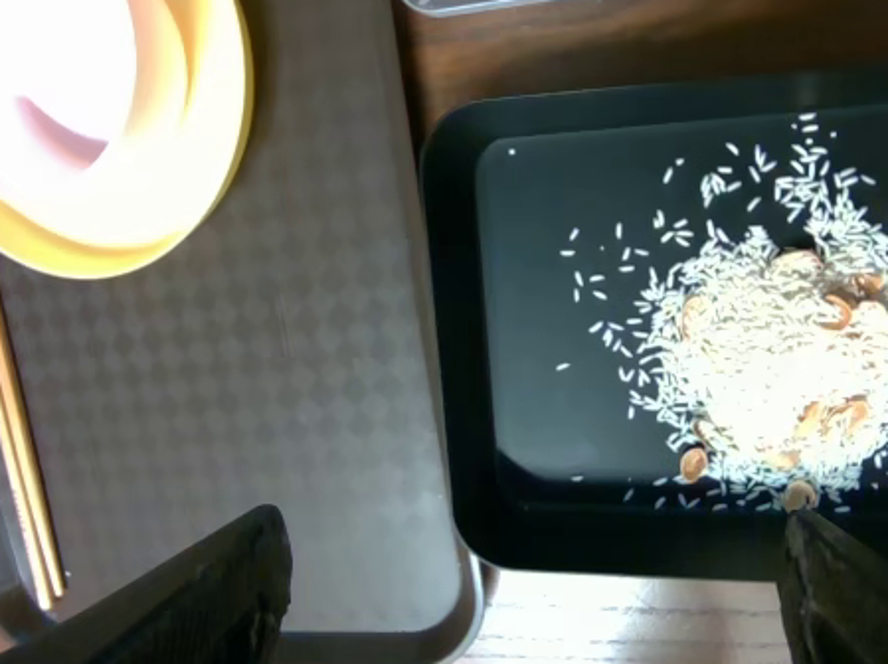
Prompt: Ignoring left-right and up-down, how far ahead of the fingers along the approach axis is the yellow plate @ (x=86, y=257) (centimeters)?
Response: ~22.3 centimeters

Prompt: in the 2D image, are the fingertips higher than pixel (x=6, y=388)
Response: No

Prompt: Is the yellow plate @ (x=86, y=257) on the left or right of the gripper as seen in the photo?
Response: Left

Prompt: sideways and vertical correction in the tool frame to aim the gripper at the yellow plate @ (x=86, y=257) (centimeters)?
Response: Left: 21.6 centimeters and down: 2.5 centimeters

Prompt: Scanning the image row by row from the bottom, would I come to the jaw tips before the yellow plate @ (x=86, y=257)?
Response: Yes

